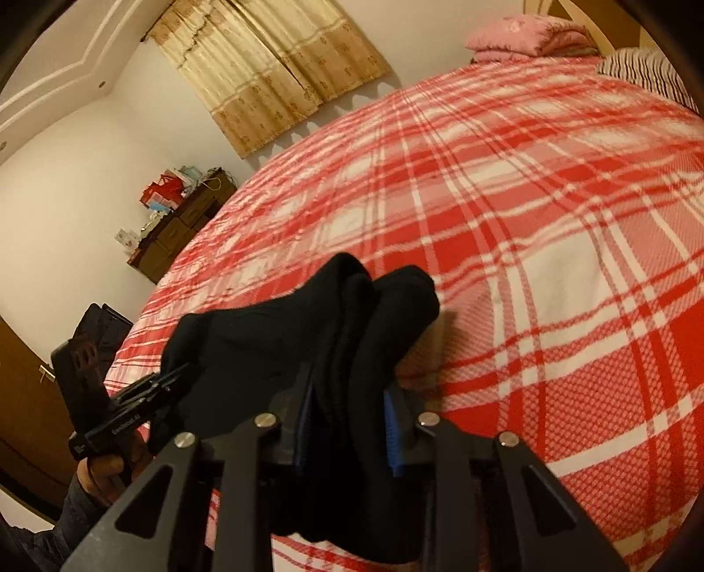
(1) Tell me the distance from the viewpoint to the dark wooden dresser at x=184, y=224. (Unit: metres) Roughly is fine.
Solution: 1.93 metres
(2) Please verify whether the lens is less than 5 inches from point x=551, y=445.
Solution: Yes
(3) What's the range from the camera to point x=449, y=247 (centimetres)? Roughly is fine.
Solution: 18 centimetres
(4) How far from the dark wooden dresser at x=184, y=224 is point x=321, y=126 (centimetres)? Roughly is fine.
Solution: 145 centimetres
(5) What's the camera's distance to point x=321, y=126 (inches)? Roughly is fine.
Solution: 78 inches
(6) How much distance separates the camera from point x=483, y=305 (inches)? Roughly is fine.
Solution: 5 inches
